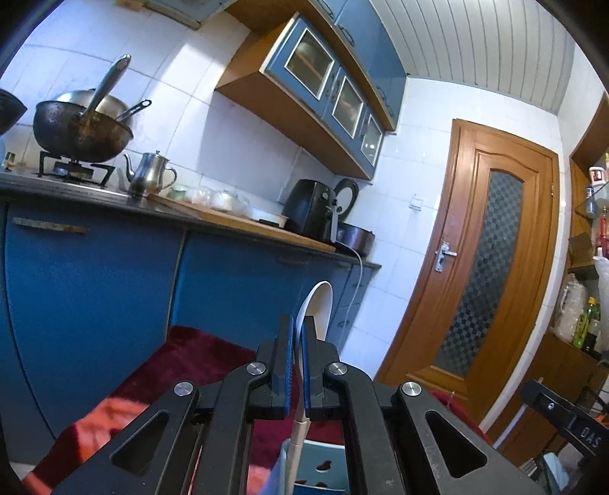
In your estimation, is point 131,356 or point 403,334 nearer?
point 131,356

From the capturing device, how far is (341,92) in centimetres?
93.9

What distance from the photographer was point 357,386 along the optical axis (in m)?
0.067

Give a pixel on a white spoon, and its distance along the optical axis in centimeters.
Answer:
[319, 304], 13.3 centimeters

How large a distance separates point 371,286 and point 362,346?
406mm

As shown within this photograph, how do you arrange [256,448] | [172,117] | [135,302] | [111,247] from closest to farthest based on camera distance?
[256,448]
[111,247]
[135,302]
[172,117]

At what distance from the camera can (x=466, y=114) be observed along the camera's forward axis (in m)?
1.104

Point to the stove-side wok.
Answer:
(82,130)

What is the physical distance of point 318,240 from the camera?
1.135 metres

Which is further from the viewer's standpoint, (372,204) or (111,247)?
(372,204)

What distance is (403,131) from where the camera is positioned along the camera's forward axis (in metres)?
1.387

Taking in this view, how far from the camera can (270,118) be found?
0.997 metres

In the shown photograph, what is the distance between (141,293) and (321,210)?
88.4cm

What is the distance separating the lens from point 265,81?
66.3 centimetres

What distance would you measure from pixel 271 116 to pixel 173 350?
1058 millimetres

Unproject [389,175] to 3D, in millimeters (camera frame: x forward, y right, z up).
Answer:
(1444, 611, 579)

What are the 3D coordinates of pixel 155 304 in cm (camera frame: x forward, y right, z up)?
(41.5, -29.6, -9.0)

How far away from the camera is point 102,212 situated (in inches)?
10.94

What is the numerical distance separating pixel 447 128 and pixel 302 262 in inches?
56.59
